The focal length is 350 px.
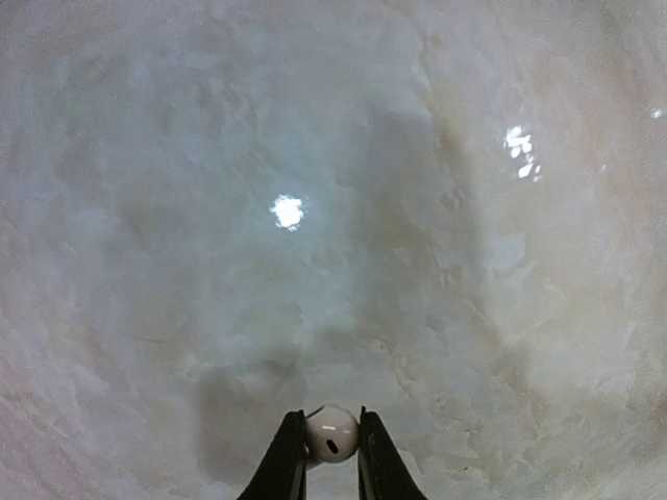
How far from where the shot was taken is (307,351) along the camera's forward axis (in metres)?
0.136

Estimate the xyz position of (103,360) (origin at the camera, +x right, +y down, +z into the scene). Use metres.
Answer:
(-0.110, 0.056, 0.142)

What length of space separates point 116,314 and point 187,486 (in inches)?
4.04

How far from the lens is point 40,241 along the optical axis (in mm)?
135

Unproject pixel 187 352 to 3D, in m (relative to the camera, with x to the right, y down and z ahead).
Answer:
(-0.061, 0.046, 0.139)

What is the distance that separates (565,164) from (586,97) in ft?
0.111

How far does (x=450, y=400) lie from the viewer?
137 mm

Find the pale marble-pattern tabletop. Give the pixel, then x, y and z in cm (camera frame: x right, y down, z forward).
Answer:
(313, 156), at (-0.6, -3.2, 12.6)

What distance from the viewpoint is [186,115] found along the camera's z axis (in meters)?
0.125

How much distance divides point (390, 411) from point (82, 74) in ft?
0.676

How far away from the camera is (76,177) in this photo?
130 millimetres

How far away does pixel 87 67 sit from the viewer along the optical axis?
12.3 centimetres

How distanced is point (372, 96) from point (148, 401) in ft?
0.547

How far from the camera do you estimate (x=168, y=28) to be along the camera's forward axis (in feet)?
0.394

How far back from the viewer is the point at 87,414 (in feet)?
0.486

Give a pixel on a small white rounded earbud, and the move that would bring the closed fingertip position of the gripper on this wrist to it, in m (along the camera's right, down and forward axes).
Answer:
(329, 431), offset (-0.001, -0.004, -0.009)
